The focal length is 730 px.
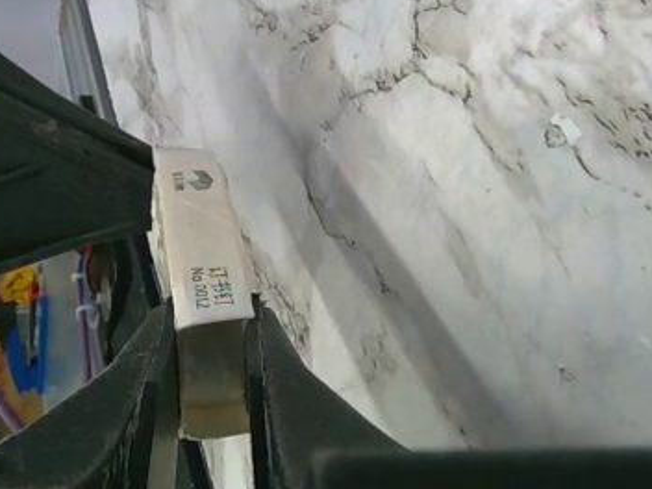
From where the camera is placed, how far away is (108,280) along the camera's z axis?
449mm

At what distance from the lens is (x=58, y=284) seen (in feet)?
2.48

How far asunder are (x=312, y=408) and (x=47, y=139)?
11.0cm

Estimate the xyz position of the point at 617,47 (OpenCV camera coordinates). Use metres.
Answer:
(0.042, -0.029, 0.110)

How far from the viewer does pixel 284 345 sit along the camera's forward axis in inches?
4.66

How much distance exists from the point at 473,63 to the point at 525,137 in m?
0.02

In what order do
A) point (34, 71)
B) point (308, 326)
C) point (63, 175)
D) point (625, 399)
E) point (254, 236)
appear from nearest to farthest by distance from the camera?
1. point (625, 399)
2. point (63, 175)
3. point (308, 326)
4. point (254, 236)
5. point (34, 71)

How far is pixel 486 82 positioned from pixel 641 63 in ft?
0.11

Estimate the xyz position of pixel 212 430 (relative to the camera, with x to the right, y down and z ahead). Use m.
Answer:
(-0.022, 0.036, 0.141)

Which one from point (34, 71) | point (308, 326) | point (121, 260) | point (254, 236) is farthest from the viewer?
point (34, 71)

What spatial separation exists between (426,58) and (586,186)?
0.166 feet

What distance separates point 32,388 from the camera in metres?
0.91

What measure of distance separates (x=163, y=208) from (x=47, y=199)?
43 mm

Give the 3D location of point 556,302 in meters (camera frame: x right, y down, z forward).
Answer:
(0.037, 0.009, 0.123)

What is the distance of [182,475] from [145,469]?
0.25 metres

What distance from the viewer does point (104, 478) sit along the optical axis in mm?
66

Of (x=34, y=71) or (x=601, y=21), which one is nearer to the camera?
(x=601, y=21)

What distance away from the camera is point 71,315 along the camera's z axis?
66.5cm

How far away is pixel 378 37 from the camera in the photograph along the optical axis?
0.17m

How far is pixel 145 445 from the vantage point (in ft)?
0.28

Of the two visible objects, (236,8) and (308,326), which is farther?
(236,8)

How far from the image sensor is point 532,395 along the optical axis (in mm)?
128

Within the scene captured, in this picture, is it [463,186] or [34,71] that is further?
[34,71]
